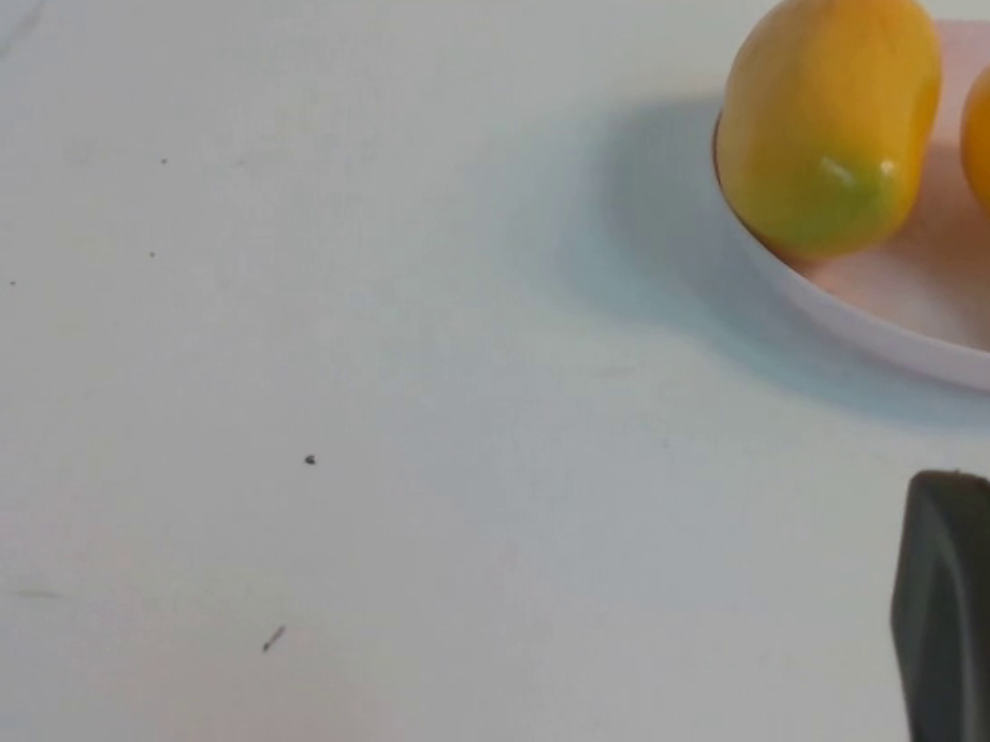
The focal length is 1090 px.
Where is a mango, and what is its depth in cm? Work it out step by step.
Location: (835, 80)
Opposite edges: (724, 93), (927, 140)
Span in the image = √((927 − 724)² + (140 − 93)²) = 208 px
Actual span ≈ 5.9 cm
Distance = focal length × actual span / span in the image = 1090 × 5.9 / 208 = 30.9 cm
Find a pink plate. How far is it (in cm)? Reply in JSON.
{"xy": [947, 299], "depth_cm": 31.9}
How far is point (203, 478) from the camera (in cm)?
28.1
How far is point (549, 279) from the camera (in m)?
0.334
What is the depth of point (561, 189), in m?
0.370
